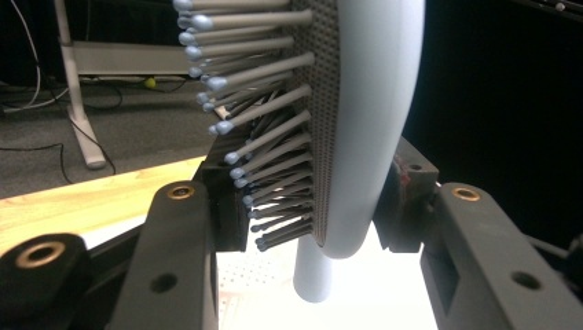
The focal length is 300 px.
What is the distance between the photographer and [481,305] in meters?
0.054

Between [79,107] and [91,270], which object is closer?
[91,270]

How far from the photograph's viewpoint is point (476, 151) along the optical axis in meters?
0.690

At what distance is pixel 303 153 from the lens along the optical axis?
3.26 inches

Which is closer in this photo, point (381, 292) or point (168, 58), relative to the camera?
point (381, 292)

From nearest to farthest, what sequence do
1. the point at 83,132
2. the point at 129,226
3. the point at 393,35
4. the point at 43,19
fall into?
the point at 393,35
the point at 129,226
the point at 43,19
the point at 83,132

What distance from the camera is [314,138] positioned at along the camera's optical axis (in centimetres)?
7.8

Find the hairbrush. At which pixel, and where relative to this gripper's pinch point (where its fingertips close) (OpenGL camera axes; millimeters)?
(365, 124), offset (12, 5, 41)

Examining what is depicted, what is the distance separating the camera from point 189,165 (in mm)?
457

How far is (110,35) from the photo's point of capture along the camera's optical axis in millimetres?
1347

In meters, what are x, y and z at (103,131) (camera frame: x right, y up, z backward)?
(-0.915, 0.166, -1.443)

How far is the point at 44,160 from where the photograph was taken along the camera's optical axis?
1.218 m

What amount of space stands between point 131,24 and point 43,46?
357 millimetres

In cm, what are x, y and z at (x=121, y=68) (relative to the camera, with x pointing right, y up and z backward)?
(-83.7, 47.9, -145.8)

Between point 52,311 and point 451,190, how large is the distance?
9.0 cm

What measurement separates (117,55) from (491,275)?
5.590 feet

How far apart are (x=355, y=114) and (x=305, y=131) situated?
17mm

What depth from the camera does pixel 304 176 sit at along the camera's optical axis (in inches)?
3.39
